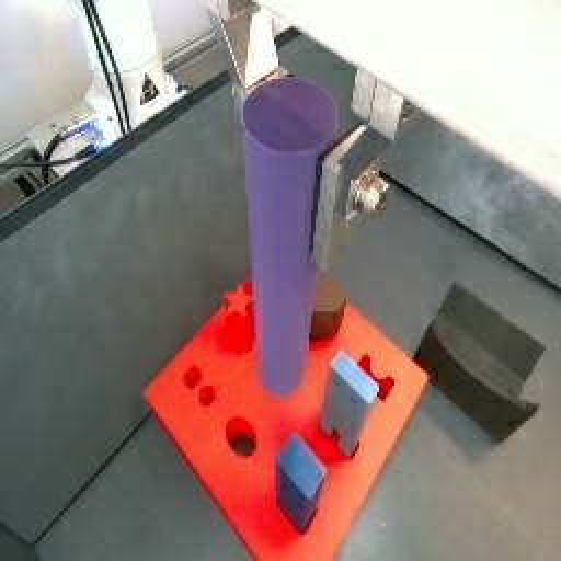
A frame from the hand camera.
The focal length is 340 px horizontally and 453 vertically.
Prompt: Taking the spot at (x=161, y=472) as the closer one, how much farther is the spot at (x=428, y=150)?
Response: 192 millimeters

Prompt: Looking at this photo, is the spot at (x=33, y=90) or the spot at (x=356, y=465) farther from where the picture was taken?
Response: The spot at (x=33, y=90)

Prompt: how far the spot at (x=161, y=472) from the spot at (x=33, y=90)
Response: 724 millimeters

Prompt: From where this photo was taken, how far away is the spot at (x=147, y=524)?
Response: 366 millimeters

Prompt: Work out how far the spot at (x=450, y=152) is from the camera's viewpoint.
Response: 567 millimeters

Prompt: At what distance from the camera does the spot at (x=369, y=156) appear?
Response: 120 millimeters

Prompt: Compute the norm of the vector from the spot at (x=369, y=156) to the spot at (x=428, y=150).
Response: 536 millimeters

